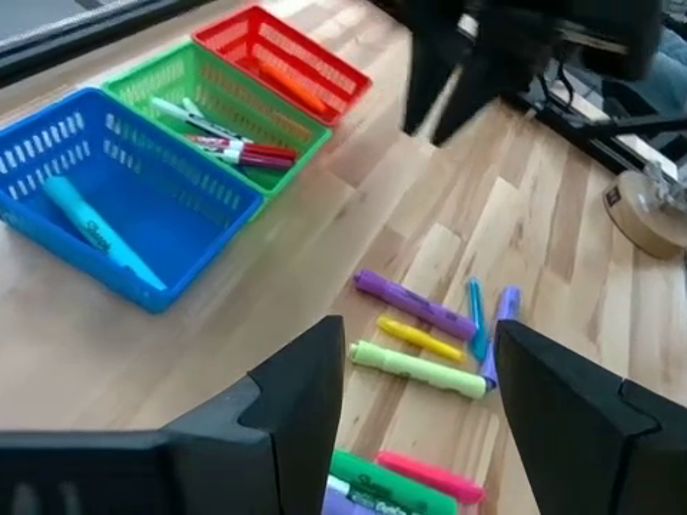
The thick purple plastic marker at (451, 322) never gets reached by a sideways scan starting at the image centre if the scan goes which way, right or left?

left

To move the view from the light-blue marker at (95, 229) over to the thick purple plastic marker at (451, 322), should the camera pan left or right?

right

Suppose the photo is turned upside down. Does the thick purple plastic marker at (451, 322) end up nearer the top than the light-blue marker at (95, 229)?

yes

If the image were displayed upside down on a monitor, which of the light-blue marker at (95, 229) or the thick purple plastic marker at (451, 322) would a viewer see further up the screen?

the thick purple plastic marker

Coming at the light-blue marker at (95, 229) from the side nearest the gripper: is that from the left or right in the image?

right

